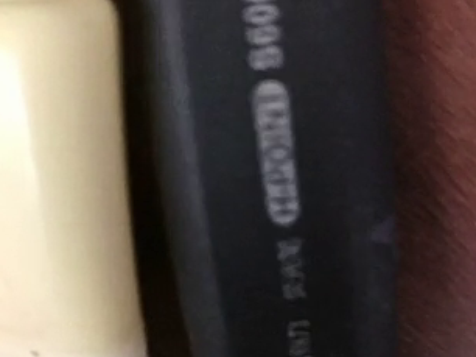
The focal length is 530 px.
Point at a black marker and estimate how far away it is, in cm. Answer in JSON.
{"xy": [265, 180], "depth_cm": 5.3}
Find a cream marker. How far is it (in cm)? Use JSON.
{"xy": [30, 228], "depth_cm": 4.8}
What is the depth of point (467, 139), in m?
0.063
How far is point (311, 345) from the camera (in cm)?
6.1
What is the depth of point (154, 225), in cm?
6.7
